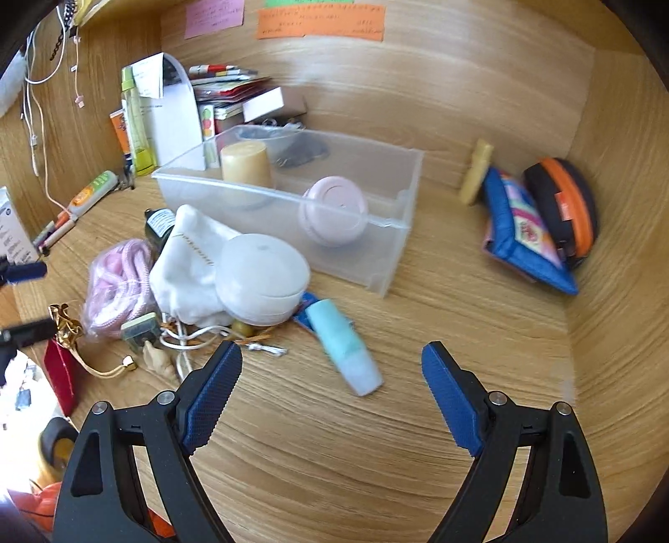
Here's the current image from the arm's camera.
**Question:** checking depth order, the point at column 162, row 161 or the teal tube at column 345, row 347 nearer the camera?
**Answer:** The teal tube at column 345, row 347.

**Question:** Of the blue pencil pouch at column 523, row 234 and the cream candle at column 245, row 167, which has the smaller depth?
**Answer:** The blue pencil pouch.

**Question:** Would the pink round case at column 332, row 215 be more than 10 inches from the camera in this shot? True or false?
**Answer:** False.

**Question:** How far off is the white drawstring pouch at column 192, row 263 from whoever took this picture, in inches?
**Answer:** 6.9 inches.

**Question:** What distance is the white round case at column 261, row 278 from the camera at, in inches?
**Answer:** 6.4 inches.

**Question:** How far is the white round case at column 261, row 278 located from the blue pencil pouch at column 523, row 234, in inches?
**Answer:** 9.7 inches.

**Question:** Next, the distance between the cream candle at column 245, row 167 and the pink round case at column 332, row 215. Measure in inches.
**Answer:** 5.5 inches.

**Question:** Is the point at column 341, row 458 or is the point at column 503, row 153 the farther one from the camera?
**Answer:** The point at column 503, row 153.

